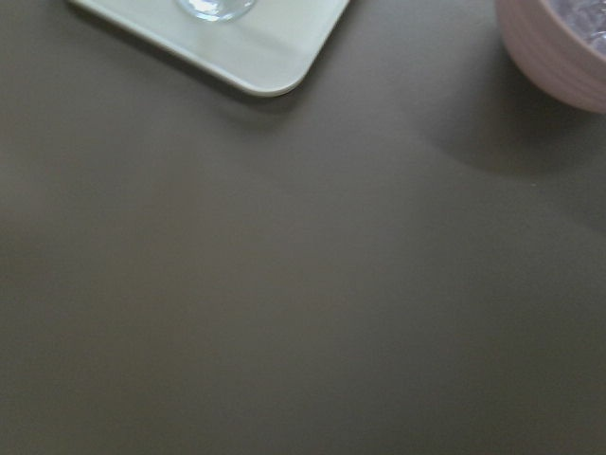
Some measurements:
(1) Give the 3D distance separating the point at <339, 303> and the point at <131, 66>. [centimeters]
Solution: 23.9 cm
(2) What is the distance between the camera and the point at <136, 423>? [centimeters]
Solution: 28.3 cm
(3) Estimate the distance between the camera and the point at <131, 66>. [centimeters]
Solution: 33.8 cm
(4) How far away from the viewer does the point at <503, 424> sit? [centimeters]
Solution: 30.3 cm
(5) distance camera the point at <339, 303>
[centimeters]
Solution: 31.1 cm
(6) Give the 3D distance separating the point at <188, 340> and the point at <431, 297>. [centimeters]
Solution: 17.3 cm
